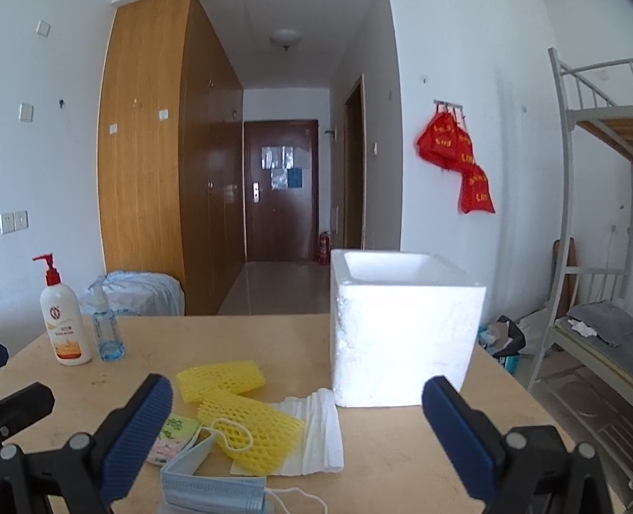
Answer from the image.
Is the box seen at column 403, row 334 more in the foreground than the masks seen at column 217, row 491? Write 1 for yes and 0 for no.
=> 0
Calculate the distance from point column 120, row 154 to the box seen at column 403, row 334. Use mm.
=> 1879 mm
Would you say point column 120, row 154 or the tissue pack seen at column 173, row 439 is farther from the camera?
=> point column 120, row 154
